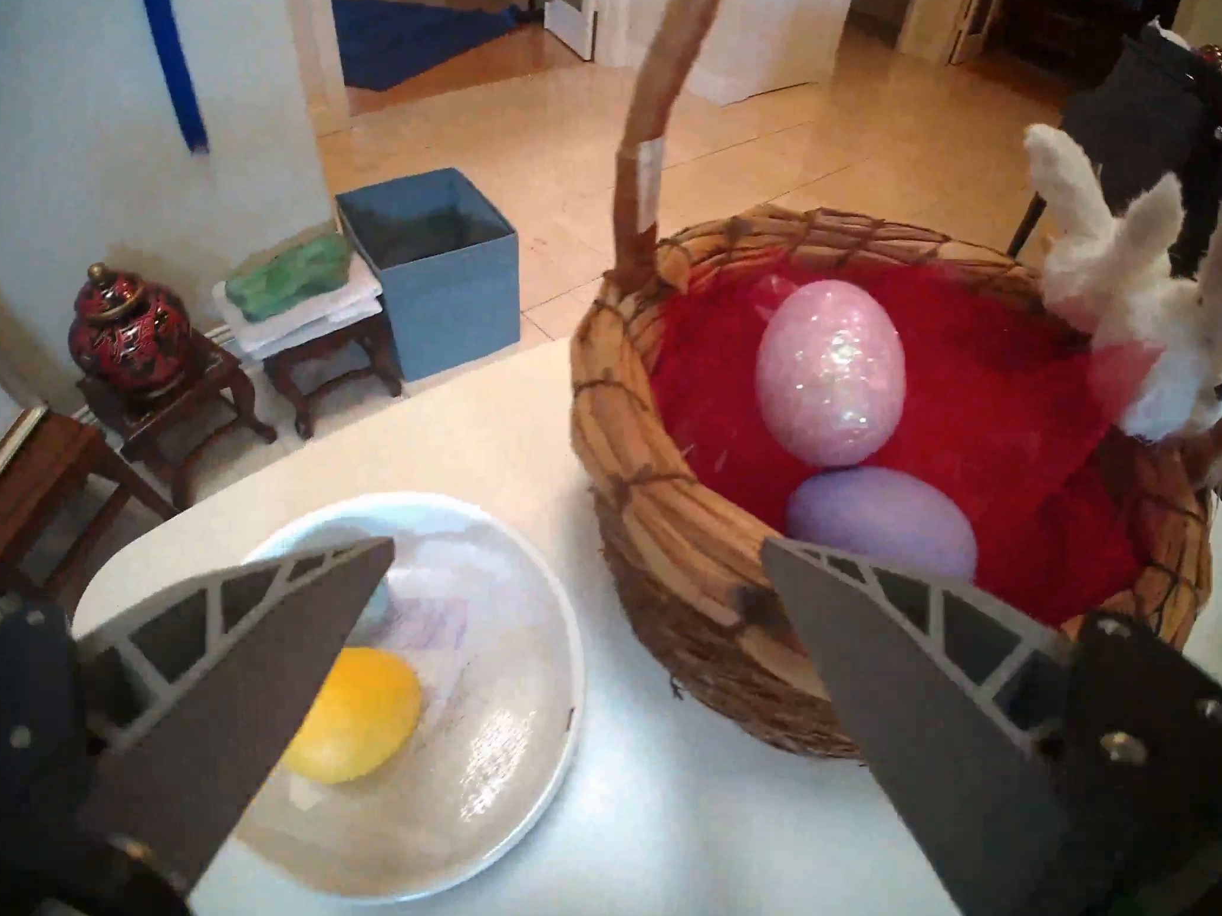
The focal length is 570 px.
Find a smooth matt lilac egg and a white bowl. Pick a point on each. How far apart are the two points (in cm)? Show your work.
Smooth matt lilac egg: pixel (883, 521), depth ~ 14.0 cm
White bowl: pixel (500, 767), depth ~ 17.1 cm
Difference across the image ~ 13.3 cm
Depth difference = 17.1 - 14.0 = 3.1 cm
Total distance = sqrt(difference across the image**2 + depth difference**2) = sqrt(13.3**2 + 3.1**2) = 13.7 cm
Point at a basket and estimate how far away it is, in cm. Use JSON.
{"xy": [678, 538], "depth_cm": 14.1}
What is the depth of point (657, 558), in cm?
14.6
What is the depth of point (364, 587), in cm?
9.9
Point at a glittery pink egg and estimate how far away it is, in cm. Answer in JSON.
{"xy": [830, 358], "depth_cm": 15.1}
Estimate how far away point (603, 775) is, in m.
0.206
